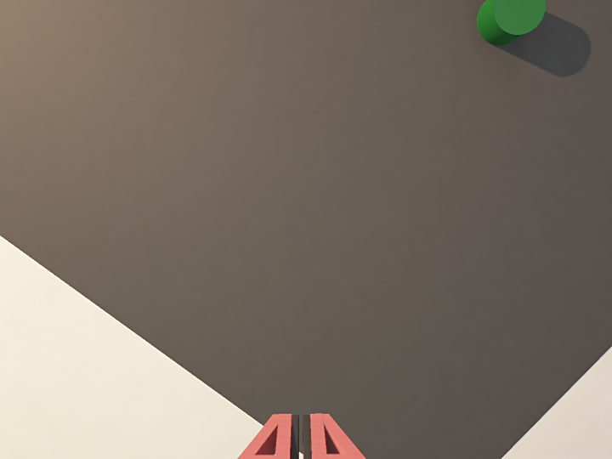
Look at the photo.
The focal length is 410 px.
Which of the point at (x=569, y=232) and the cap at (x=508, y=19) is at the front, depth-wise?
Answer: The cap at (x=508, y=19).
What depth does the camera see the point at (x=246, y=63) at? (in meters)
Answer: Approx. 0.198 meters.
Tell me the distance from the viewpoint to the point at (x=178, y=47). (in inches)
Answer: Approx. 7.7 inches.
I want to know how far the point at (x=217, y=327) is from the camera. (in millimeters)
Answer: Approx. 219 millimeters.
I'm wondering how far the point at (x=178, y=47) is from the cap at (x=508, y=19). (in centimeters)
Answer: Approx. 15.1 centimeters.
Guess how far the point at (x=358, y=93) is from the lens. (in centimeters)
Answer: Approx. 20.0 centimeters.
